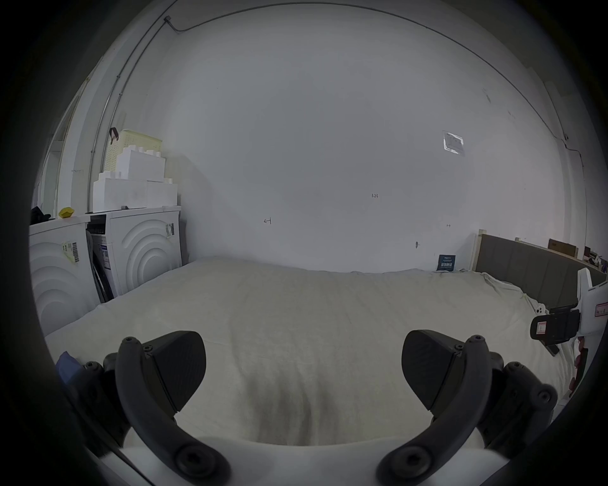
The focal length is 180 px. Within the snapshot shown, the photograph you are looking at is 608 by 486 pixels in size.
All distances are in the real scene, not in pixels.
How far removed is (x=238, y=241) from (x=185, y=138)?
894mm

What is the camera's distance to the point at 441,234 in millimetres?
1023

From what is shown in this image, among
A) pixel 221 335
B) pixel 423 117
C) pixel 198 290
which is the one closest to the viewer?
pixel 221 335

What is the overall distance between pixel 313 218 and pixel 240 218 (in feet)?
1.486

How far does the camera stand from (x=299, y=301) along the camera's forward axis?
2.089 feet

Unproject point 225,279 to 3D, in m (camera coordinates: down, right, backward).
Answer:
(0.161, -0.359, -0.764)

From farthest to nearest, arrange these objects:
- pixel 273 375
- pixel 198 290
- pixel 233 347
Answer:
pixel 198 290 → pixel 233 347 → pixel 273 375

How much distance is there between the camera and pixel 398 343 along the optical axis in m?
0.402

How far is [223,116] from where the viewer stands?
94.7cm

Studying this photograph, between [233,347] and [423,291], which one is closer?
[233,347]

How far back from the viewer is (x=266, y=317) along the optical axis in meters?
0.517

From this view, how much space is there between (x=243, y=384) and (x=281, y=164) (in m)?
1.046

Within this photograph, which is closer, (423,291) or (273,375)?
(273,375)

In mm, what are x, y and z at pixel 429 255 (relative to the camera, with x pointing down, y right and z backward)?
(82, 868, -1053)

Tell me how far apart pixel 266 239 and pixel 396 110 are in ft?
4.031

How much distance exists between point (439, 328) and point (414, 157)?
102.1 centimetres

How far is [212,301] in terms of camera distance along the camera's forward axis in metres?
0.563

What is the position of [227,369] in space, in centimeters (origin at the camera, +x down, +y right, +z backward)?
(26.8, -16.3, -30.1)

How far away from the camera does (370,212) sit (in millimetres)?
1028

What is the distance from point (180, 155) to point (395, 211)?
5.081 ft

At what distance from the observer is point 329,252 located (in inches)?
42.45

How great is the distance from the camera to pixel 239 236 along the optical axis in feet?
3.592

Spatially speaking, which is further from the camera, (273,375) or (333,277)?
(333,277)
